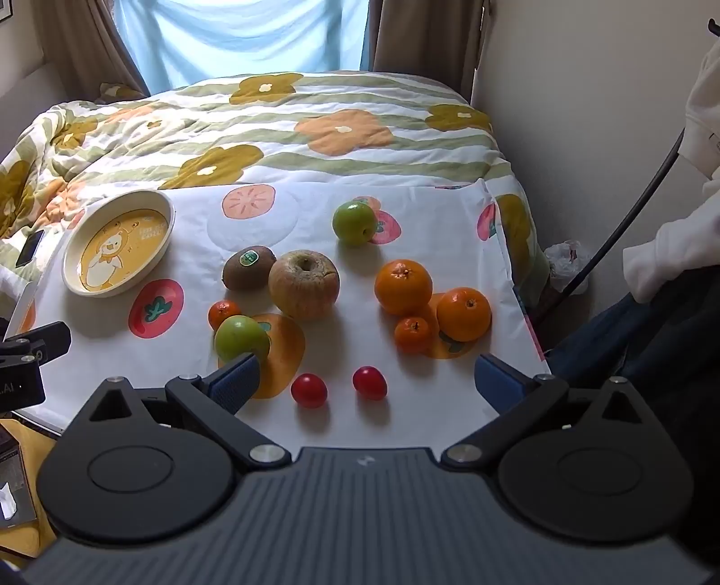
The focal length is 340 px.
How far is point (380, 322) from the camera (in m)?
0.358
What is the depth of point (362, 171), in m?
0.814
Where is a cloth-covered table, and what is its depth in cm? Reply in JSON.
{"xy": [418, 418], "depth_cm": 29.6}
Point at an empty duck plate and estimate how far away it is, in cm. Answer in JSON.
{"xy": [117, 243], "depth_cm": 39.7}
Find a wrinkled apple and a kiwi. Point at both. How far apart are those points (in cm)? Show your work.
Wrinkled apple: pixel (303, 283), depth ≈ 31.0 cm
Kiwi: pixel (249, 267), depth ≈ 35.0 cm
Gap across the image ≈ 7.1 cm
Depth gap = 35.0 - 31.0 = 4.0 cm
Distance = √(gap across the image² + depth gap²) = √(7.1² + 4.0²) = 8.1 cm
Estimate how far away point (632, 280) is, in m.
0.255
